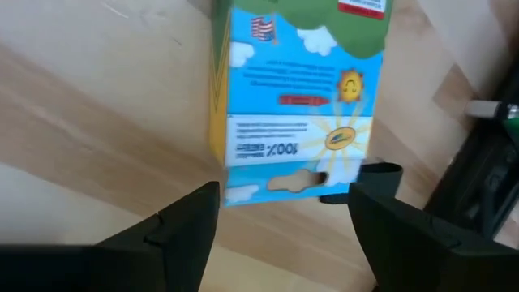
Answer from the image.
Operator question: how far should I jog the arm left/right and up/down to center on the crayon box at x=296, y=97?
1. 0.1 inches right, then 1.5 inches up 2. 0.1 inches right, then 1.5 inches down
1.

